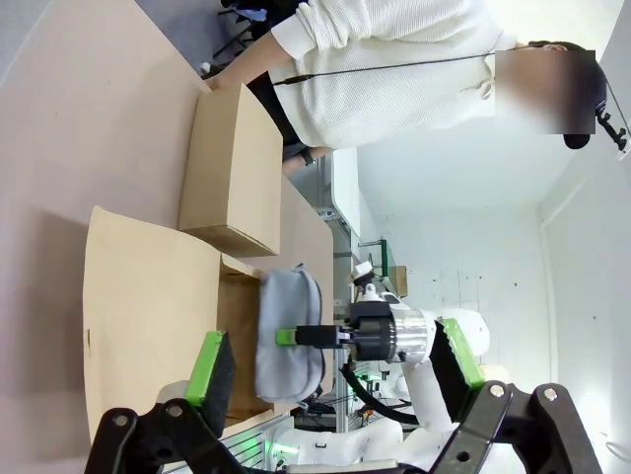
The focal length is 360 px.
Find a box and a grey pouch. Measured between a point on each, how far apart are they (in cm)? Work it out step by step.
Box: at (231, 193), depth: about 47.3 cm
Grey pouch: at (290, 370), depth: about 49.6 cm
Offset across the image: about 26.4 cm
Depth offset = 49.6 - 47.3 = 2.3 cm
Total distance = sqrt(offset across the image^2 + depth offset^2) = sqrt(26.4^2 + 2.3^2) = 26.5 cm
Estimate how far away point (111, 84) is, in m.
0.366
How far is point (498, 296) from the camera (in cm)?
349.0
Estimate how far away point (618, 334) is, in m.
2.181
